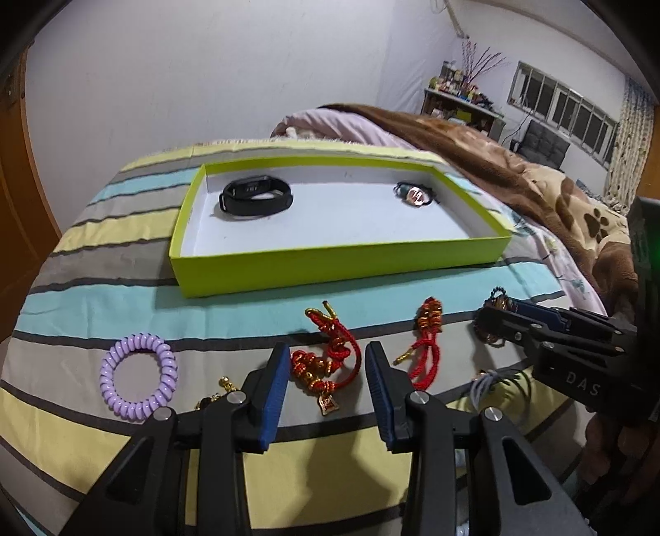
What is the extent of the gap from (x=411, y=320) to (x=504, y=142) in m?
2.612

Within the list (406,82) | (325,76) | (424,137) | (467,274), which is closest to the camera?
(467,274)

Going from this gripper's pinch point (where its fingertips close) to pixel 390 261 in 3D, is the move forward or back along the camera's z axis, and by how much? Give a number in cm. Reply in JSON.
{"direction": "forward", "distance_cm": 3.6}

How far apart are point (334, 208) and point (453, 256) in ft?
0.382

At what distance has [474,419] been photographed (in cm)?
6.6

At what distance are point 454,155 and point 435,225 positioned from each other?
19.24 inches

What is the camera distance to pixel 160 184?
0.247 metres

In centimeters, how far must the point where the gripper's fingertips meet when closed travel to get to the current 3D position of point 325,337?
1.2

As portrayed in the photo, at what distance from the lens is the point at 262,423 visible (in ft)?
0.225

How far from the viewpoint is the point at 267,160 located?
0.235 meters

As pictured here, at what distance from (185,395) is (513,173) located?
0.851m

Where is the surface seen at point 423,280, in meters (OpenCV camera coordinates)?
(0.074, -0.002, 0.183)

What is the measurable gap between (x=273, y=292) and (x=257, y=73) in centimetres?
131.0

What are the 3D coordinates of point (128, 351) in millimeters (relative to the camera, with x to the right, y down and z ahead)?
(-116, 40, 112)

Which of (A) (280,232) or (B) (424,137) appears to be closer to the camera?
(A) (280,232)

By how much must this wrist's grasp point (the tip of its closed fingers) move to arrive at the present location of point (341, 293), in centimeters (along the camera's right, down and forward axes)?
(1.0, -2.8, 3.4)

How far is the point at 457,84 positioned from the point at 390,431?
280.9 cm

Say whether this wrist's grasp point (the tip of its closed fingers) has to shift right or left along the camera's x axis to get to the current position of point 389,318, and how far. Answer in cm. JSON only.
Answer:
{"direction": "right", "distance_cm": 4.0}

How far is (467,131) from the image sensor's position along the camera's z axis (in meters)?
1.040

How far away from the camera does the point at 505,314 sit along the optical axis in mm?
134

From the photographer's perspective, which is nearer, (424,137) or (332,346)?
(332,346)

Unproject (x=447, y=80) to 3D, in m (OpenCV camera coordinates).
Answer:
(1.154, -1.927, 1.625)

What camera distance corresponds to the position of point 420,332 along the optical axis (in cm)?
15.1

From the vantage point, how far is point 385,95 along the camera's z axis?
1.500 m

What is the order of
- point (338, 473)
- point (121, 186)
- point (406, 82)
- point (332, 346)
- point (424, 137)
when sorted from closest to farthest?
point (338, 473)
point (332, 346)
point (121, 186)
point (424, 137)
point (406, 82)

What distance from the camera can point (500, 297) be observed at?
0.512ft
